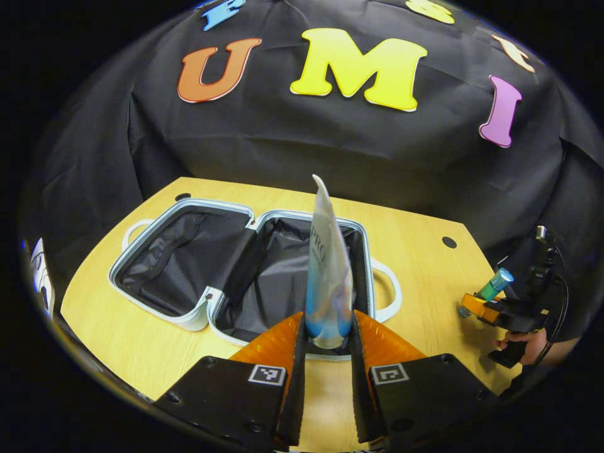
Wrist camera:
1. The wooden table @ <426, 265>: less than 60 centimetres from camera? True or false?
true
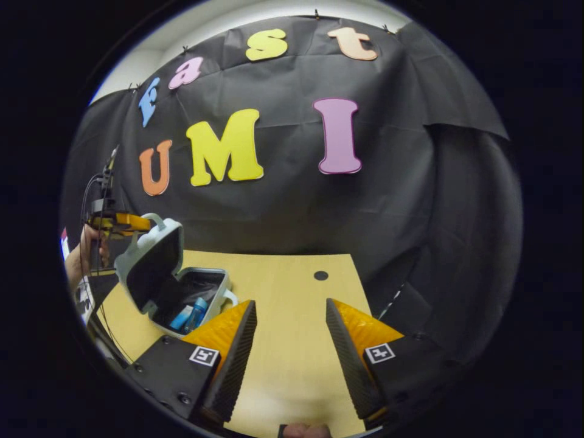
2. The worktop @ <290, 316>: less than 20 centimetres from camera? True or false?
false
